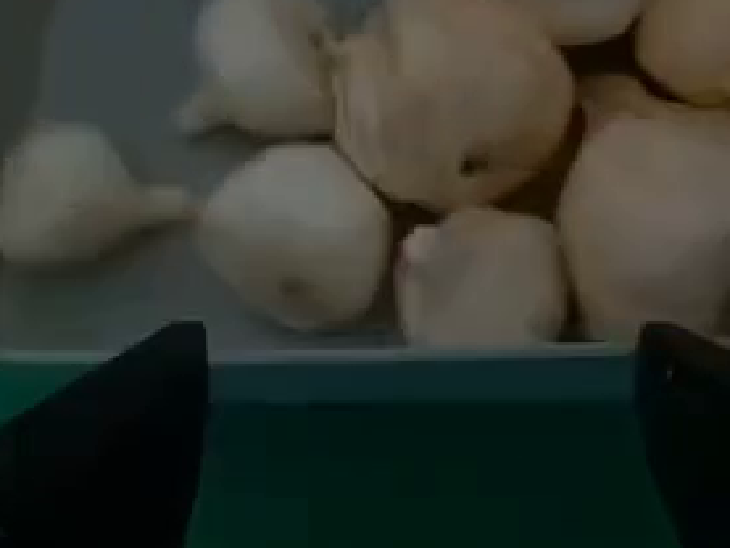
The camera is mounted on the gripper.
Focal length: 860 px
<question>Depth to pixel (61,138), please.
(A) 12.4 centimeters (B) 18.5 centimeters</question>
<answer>B</answer>
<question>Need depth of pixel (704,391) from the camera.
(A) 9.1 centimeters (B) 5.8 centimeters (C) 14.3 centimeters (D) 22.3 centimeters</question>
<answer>A</answer>
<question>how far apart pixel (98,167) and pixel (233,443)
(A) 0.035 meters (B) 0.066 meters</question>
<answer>B</answer>
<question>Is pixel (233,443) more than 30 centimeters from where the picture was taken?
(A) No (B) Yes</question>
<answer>A</answer>
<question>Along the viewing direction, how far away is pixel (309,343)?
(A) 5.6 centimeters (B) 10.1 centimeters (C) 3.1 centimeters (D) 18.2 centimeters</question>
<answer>D</answer>
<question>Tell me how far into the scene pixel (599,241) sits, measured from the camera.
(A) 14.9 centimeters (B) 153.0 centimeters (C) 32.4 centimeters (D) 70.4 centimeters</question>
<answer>A</answer>
